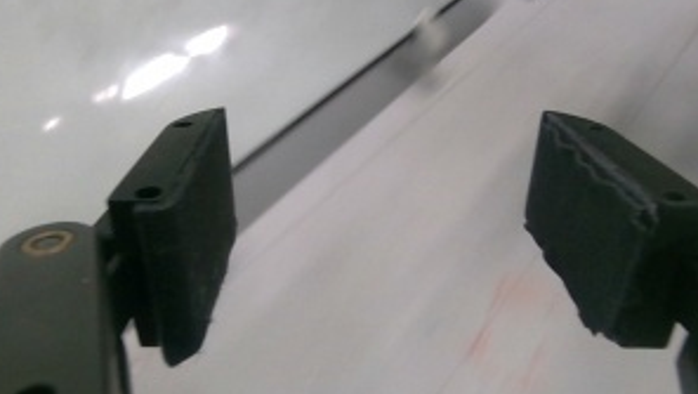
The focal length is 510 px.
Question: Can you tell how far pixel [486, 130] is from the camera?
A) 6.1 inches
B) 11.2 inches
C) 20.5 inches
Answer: B

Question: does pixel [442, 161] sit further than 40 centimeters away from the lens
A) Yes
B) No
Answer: B

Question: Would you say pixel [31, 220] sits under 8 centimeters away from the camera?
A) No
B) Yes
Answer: A

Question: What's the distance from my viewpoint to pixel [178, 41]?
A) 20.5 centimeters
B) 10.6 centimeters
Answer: A

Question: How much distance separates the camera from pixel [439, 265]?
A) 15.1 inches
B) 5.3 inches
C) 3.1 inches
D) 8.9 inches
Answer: D

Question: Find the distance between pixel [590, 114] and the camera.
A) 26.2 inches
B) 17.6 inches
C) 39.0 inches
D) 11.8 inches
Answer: D

